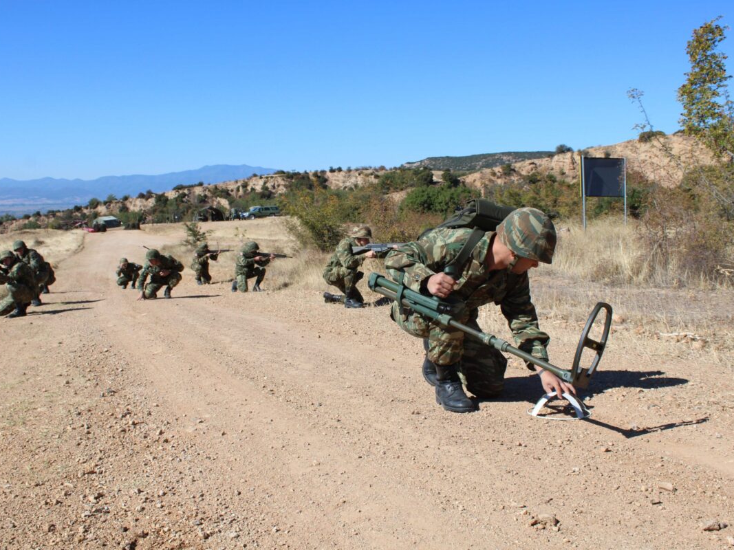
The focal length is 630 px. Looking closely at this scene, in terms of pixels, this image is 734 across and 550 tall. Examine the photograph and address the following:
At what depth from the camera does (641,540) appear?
117 inches

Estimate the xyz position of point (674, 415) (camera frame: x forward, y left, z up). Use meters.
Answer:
(4.49, -2.22, -1.02)

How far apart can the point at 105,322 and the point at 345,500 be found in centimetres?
770

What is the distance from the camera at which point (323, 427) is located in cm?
466

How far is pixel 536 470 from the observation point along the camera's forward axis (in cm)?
377

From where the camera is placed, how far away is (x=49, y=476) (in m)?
3.99

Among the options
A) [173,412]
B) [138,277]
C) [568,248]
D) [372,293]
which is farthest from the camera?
[138,277]

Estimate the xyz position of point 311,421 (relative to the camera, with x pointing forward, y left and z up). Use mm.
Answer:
(4799, 419, -1119)

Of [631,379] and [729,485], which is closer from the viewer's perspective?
[729,485]

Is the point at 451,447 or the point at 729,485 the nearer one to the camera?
the point at 729,485

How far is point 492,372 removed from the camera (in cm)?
502

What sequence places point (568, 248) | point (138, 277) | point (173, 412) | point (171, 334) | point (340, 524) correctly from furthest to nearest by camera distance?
1. point (138, 277)
2. point (568, 248)
3. point (171, 334)
4. point (173, 412)
5. point (340, 524)

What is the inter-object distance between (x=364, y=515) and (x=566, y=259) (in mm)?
10976

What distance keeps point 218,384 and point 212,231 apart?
32.9m

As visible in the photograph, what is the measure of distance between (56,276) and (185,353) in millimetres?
16295

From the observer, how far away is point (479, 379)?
16.6 feet

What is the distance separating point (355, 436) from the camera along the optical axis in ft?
14.6

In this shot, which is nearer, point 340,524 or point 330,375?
point 340,524

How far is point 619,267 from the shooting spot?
38.1ft

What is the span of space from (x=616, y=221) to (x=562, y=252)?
4.20 meters

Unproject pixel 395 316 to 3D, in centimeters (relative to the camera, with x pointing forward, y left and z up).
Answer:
(520, -23, -34)

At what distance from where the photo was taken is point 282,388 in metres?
5.69

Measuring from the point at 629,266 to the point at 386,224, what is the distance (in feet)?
25.2
